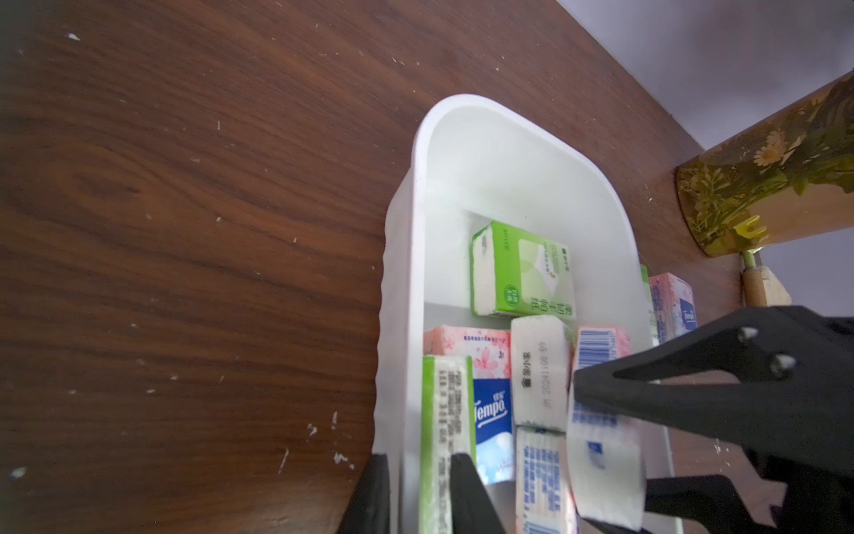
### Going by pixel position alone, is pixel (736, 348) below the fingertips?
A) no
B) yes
A

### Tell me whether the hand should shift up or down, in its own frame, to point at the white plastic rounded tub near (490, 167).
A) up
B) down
A

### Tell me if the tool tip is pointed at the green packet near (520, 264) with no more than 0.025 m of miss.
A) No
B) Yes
A

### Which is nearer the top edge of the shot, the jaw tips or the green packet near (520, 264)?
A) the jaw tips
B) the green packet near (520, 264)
B

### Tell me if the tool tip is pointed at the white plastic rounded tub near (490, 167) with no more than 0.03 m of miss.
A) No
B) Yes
A

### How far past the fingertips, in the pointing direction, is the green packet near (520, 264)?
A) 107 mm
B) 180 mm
A

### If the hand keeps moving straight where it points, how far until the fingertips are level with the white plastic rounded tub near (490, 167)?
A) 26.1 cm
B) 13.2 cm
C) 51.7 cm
B

